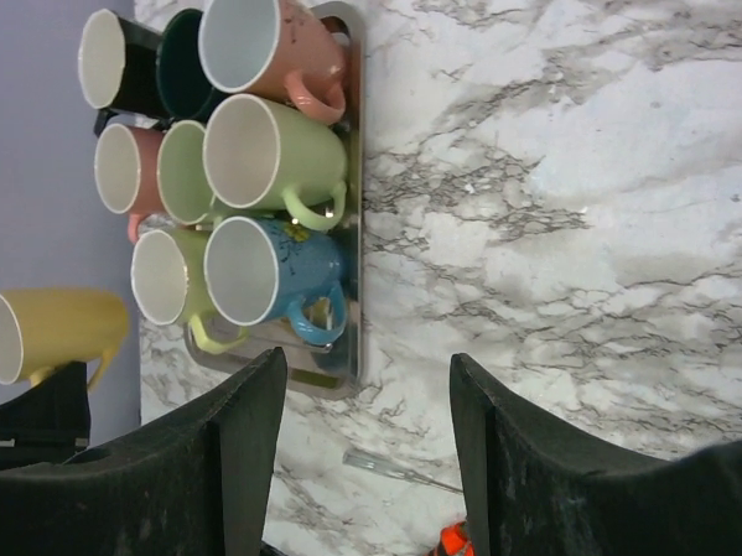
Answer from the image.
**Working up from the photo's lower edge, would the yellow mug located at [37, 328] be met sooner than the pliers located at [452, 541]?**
No

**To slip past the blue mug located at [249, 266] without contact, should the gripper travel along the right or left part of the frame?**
Right

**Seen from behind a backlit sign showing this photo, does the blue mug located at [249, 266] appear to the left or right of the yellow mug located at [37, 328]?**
Left

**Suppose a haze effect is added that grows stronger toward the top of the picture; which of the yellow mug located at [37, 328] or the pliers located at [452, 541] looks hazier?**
The yellow mug

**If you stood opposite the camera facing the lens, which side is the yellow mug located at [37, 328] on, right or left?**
Right

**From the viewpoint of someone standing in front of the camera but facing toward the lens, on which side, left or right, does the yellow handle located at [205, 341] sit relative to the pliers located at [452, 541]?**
Right

